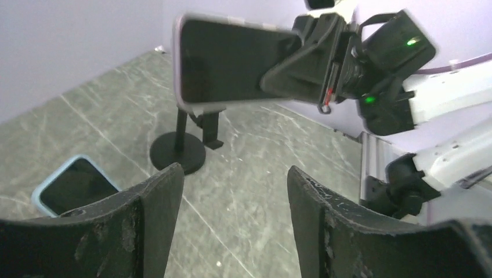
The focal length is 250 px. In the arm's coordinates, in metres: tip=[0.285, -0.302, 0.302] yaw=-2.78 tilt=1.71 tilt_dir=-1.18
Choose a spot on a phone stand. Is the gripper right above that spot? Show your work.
Phone stand: at (176, 147)
Spot straight below the gripper: below the picture
Offset right in the picture ≈ -0.080 m
Offset up in the picture ≈ 0.263 m
Picture right, in the arm's axes = (cos(yaw), sin(yaw)) = (cos(-2.78), sin(-2.78)) = (-0.935, -0.354)
Picture up, in the arm's axes = (-sin(yaw), cos(yaw)) = (0.354, -0.935)
Move = offset right · picture right + offset up · picture up = -0.080 · (-0.935, -0.354) + 0.263 · (0.354, -0.935) = (0.168, -0.218) m
Target = tip + move = (0.285, -0.302) + (0.168, -0.218) = (0.453, -0.520) m
Distance to move = √(0.168² + (-0.218)²) = 0.275 m
Lined up (within 0.02 m)? 0.275 ≥ 0.02, so no
